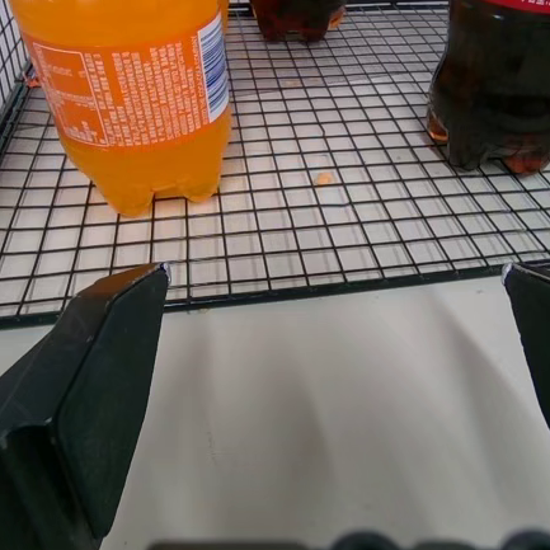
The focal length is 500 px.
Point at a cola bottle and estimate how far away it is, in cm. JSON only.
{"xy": [525, 59], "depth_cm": 17.9}
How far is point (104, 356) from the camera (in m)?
0.07
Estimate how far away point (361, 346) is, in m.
0.15
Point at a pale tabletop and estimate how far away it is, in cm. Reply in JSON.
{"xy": [321, 380], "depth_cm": 14.5}
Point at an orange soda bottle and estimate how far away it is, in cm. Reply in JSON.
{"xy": [126, 76], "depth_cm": 15.2}
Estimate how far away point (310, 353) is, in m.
0.15
